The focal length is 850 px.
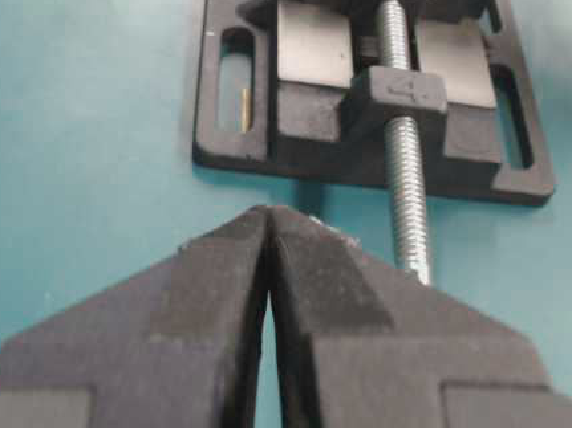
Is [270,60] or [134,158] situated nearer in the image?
[134,158]

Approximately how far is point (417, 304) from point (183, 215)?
0.262 m

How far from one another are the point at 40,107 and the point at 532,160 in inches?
8.91

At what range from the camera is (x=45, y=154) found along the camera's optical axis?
0.354 meters

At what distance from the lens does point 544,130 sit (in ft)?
1.401

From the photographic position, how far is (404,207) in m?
0.317

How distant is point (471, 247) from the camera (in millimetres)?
371

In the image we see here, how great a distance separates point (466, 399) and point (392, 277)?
0.031 m

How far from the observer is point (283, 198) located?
0.365 m

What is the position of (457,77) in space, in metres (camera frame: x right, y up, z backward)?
(0.079, 0.063, -0.393)

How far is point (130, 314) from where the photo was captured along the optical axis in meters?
0.091

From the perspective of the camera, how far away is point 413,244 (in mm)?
305

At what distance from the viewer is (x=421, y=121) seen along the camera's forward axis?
1.130ft

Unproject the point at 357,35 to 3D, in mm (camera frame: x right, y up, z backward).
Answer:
(35, 87, -411)

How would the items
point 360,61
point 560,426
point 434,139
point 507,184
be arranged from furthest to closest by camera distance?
point 360,61 → point 507,184 → point 434,139 → point 560,426

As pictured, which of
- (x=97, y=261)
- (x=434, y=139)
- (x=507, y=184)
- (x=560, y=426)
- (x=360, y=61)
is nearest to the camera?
(x=560, y=426)

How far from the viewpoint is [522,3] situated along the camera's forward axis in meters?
0.491

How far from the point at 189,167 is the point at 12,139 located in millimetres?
76

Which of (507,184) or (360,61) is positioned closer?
(507,184)

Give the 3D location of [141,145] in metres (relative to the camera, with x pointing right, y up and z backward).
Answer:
(-0.063, 0.030, -0.368)

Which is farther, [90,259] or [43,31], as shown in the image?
[43,31]

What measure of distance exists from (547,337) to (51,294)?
0.199 m

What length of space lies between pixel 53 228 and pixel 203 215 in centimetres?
6.1
